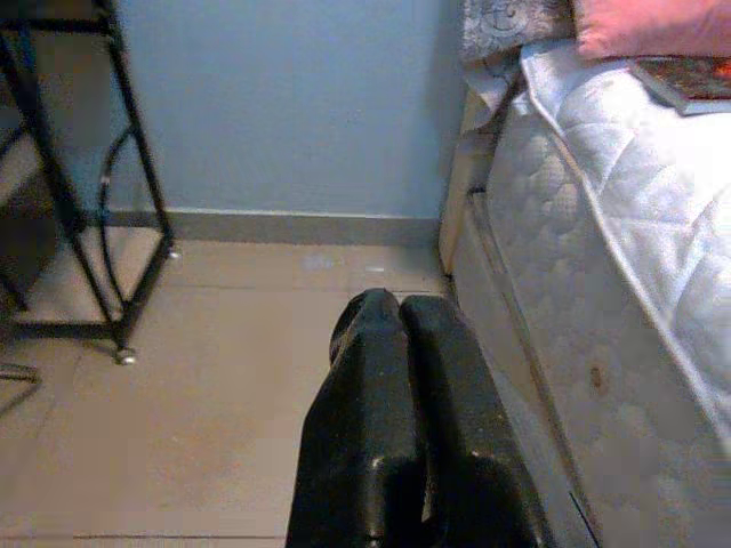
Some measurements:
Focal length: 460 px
How far is the surface at (520, 212) located from the surface at (436, 114) in inches? Number only. Answer: 15.8
From the viewpoint of this shot, is the surface at (230, 464) under 10 inches away? True or false? Answer: false
What depth would a depth sensor at the camera report for the surface at (436, 114) in inches? Number only. Answer: 40.3
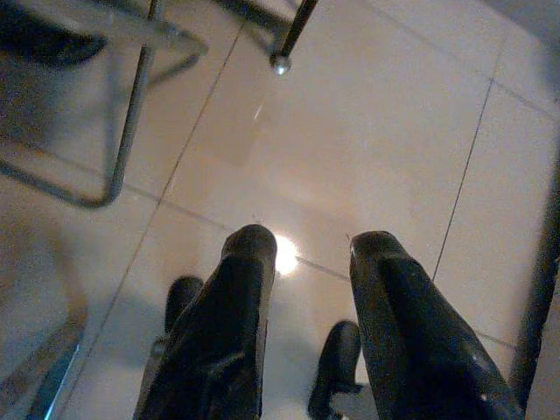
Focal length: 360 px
How far is the surface at (150, 280) located from the surface at (332, 79) in inches? Number only. Answer: 20.4
From the viewpoint of this shot, is the surface at (143, 255) under 50 inches away? True or false? Answer: true
What depth would a depth sensor at the camera report for the surface at (150, 280) in inches? Number only. Answer: 24.0
